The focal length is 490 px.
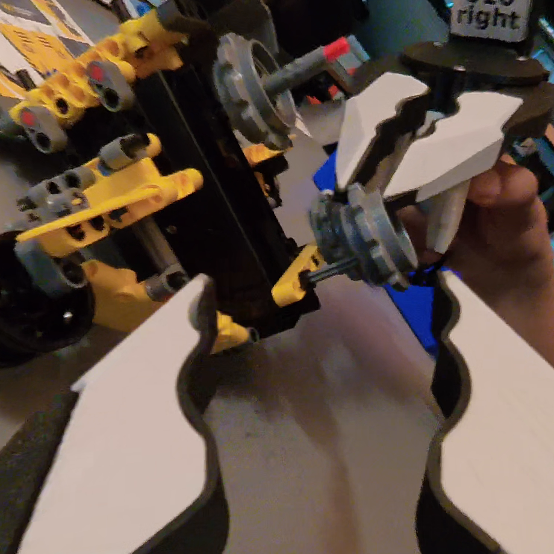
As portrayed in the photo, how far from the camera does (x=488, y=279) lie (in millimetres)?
293

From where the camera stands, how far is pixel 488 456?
7.2 centimetres

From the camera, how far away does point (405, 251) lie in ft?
0.518

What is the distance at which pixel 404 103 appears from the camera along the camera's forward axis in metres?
0.211

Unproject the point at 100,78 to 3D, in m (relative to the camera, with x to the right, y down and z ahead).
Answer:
(-0.054, -0.062, 0.172)

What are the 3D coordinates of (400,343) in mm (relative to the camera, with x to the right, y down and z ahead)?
(136, 72, 493)

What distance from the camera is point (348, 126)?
0.198m

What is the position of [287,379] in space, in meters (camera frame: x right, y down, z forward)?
(0.010, 0.061, 0.278)

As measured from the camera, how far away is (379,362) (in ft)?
1.344

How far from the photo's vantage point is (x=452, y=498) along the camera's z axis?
0.066 meters

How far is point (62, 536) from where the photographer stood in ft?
0.218

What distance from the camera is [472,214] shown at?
27.2cm
